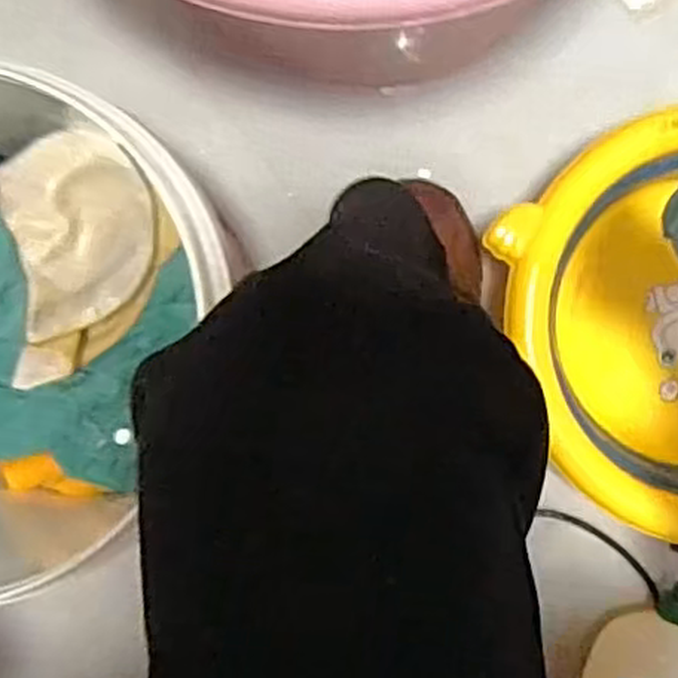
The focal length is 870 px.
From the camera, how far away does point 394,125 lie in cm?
68.7

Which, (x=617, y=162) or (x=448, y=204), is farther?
(x=448, y=204)

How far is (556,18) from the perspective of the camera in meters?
0.663

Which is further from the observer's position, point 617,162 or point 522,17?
point 522,17

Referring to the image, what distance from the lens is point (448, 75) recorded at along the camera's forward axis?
2.257ft

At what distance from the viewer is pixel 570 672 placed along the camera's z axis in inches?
26.03

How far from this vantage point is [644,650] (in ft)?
2.014

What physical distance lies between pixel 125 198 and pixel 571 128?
0.346 metres

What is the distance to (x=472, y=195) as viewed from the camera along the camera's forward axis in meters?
0.654

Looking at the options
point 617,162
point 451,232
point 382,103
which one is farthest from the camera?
point 382,103

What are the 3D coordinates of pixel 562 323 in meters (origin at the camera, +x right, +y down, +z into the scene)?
(0.174, -0.012, 0.658)

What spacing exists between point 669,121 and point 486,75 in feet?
0.586

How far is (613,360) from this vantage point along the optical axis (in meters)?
0.659

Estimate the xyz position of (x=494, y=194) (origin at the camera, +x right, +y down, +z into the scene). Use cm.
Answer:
(12.1, -11.2, 65.9)

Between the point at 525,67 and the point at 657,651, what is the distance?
0.450 metres

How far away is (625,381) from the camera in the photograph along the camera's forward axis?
659mm

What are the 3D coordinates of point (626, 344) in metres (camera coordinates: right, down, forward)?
(0.224, 0.004, 0.656)

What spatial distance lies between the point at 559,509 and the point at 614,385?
10.7cm

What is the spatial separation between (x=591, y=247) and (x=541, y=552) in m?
0.241

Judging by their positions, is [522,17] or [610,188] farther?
[522,17]

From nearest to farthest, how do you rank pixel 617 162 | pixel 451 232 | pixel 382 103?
pixel 617 162 → pixel 451 232 → pixel 382 103

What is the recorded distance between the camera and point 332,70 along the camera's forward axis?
698 mm

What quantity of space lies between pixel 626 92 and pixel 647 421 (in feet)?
0.845
